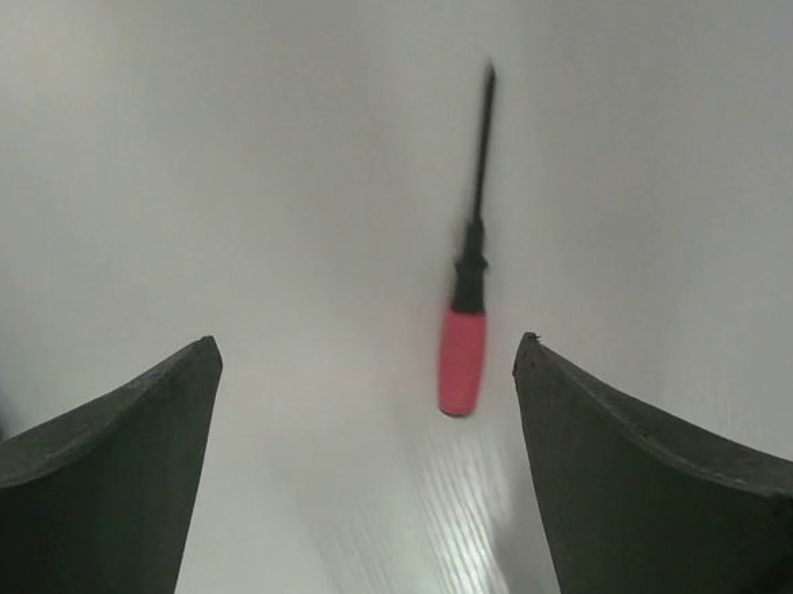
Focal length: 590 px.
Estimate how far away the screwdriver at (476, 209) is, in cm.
27.4
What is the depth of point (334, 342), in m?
0.305
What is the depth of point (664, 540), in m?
0.074
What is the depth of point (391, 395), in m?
0.314
